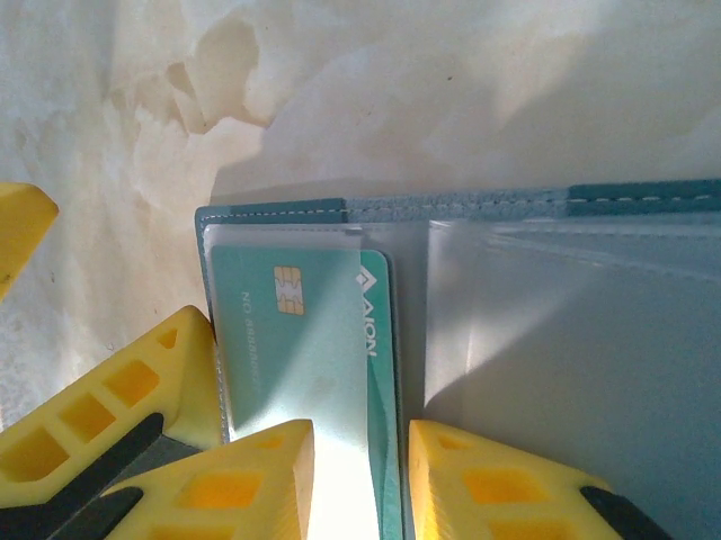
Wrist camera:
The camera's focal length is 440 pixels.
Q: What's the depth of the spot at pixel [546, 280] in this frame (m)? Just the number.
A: 0.074
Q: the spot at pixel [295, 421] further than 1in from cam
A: Yep.
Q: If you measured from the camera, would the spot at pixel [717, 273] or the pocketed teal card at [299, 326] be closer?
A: spot at pixel [717, 273]
